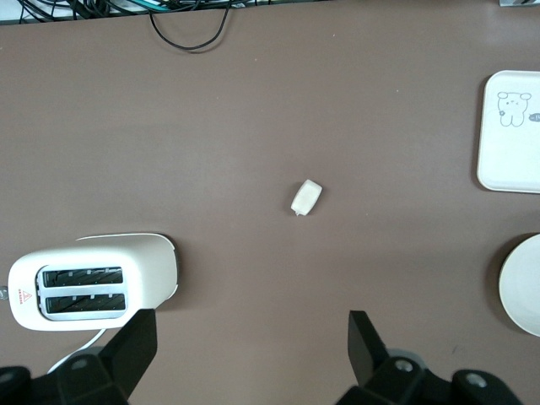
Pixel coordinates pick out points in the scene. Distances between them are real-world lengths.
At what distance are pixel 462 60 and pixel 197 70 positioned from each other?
0.509m

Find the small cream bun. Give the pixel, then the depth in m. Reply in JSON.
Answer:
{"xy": [305, 198], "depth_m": 0.597}

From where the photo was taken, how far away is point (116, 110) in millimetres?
648

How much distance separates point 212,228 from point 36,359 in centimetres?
46.1

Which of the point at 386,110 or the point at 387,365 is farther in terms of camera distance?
the point at 386,110

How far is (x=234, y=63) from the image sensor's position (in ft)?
2.080

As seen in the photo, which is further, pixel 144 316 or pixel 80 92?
pixel 80 92

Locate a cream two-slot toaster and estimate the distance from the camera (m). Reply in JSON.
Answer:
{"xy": [89, 283], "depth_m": 0.533}

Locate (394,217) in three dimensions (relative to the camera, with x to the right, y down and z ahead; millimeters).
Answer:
(235, 21, 630)

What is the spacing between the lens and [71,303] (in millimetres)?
535

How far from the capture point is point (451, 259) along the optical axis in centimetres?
62.7

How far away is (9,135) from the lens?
660mm

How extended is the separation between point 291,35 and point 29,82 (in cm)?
53.3

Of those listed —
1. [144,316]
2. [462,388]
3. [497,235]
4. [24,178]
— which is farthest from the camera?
[24,178]

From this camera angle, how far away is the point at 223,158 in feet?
2.103

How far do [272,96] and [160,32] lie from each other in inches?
10.03

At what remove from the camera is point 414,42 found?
2.024 ft

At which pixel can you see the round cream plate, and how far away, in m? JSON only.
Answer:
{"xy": [523, 288], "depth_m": 0.618}

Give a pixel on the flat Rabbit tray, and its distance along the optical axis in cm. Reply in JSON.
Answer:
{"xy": [510, 136], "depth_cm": 61.0}

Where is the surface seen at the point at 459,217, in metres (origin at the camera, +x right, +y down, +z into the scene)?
(0.358, 0.021, 0.624)

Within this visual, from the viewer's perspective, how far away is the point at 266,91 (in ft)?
2.076
